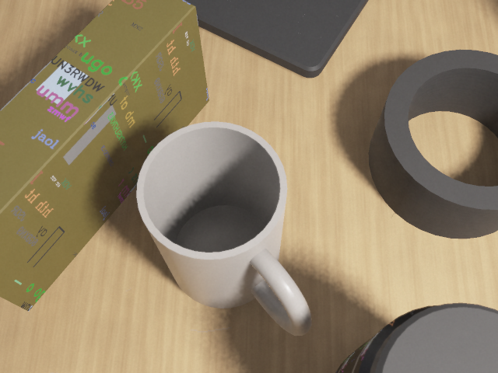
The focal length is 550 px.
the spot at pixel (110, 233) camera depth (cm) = 34
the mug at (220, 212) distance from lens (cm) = 34
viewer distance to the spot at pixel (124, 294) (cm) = 32
